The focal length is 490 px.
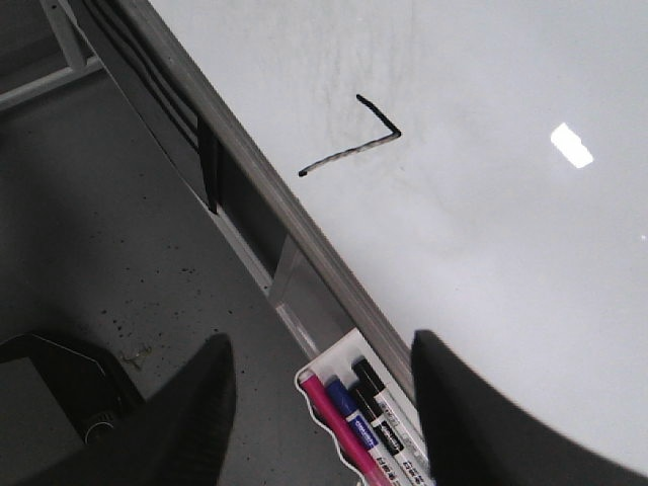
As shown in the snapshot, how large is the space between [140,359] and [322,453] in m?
0.43

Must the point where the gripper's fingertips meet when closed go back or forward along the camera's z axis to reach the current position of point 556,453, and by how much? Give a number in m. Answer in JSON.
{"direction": "back", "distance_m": 0.051}

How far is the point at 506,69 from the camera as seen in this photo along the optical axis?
0.24 m

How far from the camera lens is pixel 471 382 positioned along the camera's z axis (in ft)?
0.29

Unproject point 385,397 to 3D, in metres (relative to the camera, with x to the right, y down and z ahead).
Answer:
(0.050, 0.145, 0.439)

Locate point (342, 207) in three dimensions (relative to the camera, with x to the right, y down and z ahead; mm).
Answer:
(9, -16, 306)

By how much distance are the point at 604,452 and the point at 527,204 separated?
0.14m

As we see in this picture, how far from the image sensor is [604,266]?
0.24m

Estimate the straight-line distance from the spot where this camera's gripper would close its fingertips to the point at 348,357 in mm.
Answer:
345

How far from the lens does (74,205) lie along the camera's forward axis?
112.9 cm

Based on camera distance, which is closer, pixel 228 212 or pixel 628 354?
pixel 628 354

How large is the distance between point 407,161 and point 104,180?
1049 millimetres

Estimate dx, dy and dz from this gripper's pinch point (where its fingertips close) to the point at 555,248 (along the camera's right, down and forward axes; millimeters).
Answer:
(114, -24, 134)

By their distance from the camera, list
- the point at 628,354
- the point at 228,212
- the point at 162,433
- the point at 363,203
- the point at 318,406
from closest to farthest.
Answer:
the point at 162,433
the point at 628,354
the point at 363,203
the point at 318,406
the point at 228,212

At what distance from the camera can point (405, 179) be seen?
0.28 meters

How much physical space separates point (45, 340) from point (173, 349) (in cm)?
24.5

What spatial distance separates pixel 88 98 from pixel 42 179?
23.2cm

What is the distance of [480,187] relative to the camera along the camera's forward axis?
0.863ft

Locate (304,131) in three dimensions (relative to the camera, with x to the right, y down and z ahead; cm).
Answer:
(-1.5, -6.3, 30.8)

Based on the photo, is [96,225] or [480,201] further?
[96,225]

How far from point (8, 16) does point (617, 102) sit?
1.18 m

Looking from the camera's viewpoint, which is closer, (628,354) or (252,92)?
(628,354)

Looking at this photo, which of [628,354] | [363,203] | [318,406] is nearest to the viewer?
[628,354]

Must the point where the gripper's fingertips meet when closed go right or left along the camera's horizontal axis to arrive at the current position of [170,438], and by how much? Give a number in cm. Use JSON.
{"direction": "left", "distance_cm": 2.3}

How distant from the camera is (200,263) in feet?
3.73

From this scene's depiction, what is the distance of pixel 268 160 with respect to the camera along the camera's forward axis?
326 millimetres

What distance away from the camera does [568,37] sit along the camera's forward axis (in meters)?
0.23
